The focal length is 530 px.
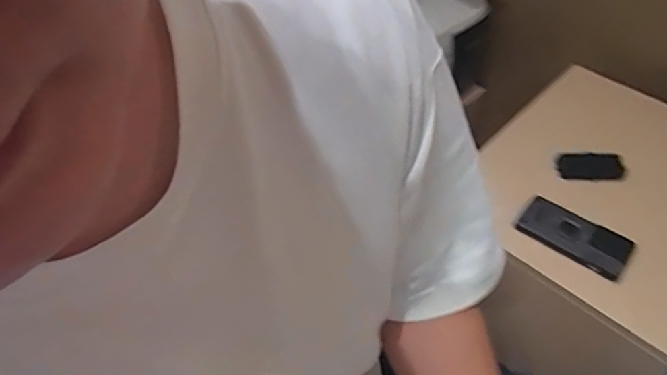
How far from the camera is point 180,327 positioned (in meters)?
0.243

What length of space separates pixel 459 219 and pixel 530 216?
0.517 metres

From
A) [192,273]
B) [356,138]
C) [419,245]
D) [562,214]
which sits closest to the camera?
[192,273]

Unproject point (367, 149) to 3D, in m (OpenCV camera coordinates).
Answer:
(0.018, -0.020, 0.286)

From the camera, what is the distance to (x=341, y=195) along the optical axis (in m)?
0.284

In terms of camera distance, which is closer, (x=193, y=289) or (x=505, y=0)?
(x=193, y=289)

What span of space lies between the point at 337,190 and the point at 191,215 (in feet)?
0.268

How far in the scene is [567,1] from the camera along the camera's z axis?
3.950ft

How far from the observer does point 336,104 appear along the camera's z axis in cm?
26.5

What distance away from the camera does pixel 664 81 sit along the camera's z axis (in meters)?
1.110

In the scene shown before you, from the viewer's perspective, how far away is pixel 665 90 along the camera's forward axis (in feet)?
3.653

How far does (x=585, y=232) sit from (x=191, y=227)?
2.476ft

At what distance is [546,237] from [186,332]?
0.721 metres

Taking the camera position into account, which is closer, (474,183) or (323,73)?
(323,73)

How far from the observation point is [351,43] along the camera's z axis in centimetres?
26.1

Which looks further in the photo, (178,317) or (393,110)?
(393,110)

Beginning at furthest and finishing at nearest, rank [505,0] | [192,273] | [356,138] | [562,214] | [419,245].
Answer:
1. [505,0]
2. [562,214]
3. [419,245]
4. [356,138]
5. [192,273]

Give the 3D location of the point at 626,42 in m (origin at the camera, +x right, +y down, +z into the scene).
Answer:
(0.618, -0.305, 1.130)

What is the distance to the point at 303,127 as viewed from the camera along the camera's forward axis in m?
0.259

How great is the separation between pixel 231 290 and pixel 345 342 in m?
0.127

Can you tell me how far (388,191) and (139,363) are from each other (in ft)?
0.526

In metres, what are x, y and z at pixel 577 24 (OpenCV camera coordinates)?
(0.545, -0.364, 1.197)

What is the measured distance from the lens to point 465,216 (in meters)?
0.409
